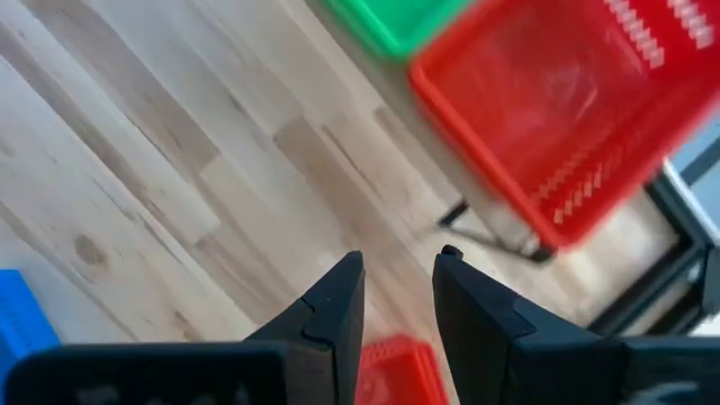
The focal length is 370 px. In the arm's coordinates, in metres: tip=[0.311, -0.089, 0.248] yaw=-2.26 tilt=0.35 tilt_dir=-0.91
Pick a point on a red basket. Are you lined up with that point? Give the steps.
Red basket: at (566, 86)
Going straight down, the gripper lands at: (354, 218)
Offset right in the image ≈ 0.119 m
Offset up in the image ≈ 0.089 m
Image right, in the arm's axes = (cos(yaw), sin(yaw)) = (cos(-2.26), sin(-2.26)) = (-0.636, -0.772)
Image up, in the arm's axes = (-sin(yaw), cos(yaw)) = (0.772, -0.636)
Move = offset right × image right + offset up × image up = 0.119 × (-0.636, -0.772) + 0.089 × (0.772, -0.636) = (-0.007, -0.148) m
Goal = tip + move = (0.311, -0.089) + (-0.007, -0.148) = (0.304, -0.237) m
Length of the move = √((-0.007)² + (-0.148)²) = 0.148 m
Lined up (within 0.02 m)? 0.148 ≥ 0.02, so no
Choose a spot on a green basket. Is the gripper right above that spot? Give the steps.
Green basket: at (380, 26)
Going straight down, the gripper lands at: (354, 218)
Offset right in the image ≈ 0.000 m
Offset up in the image ≈ 0.094 m
Image right, in the arm's axes = (cos(yaw), sin(yaw)) = (cos(-2.26), sin(-2.26)) = (-0.636, -0.772)
Image up, in the arm's axes = (-sin(yaw), cos(yaw)) = (0.772, -0.636)
Move = offset right × image right + offset up × image up = 0.000 × (-0.636, -0.772) + 0.094 × (0.772, -0.636) = (0.073, -0.060) m
Goal = tip + move = (0.311, -0.089) + (0.073, -0.060) = (0.384, -0.149) m
Length of the move = √(0.073² + (-0.060)²) = 0.094 m
Lined up (within 0.02 m)? 0.094 ≥ 0.02, so no
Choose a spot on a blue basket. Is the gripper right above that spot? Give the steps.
Blue basket: at (28, 336)
Going straight down, the gripper lands at: (354, 218)
Offset right in the image ≈ -0.278 m
Offset up in the image ≈ -0.097 m
Image right, in the arm's axes = (cos(yaw), sin(yaw)) = (cos(-2.26), sin(-2.26)) = (-0.636, -0.772)
Image up, in the arm's axes = (-sin(yaw), cos(yaw)) = (0.772, -0.636)
Move = offset right × image right + offset up × image up = -0.278 × (-0.636, -0.772) + (-0.097) × (0.772, -0.636) = (0.102, 0.276) m
Goal = tip + move = (0.311, -0.089) + (0.102, 0.276) = (0.413, 0.187) m
Length of the move = √(0.102² + 0.276²) = 0.294 m
Lined up (within 0.02 m)? 0.294 ≥ 0.02, so no
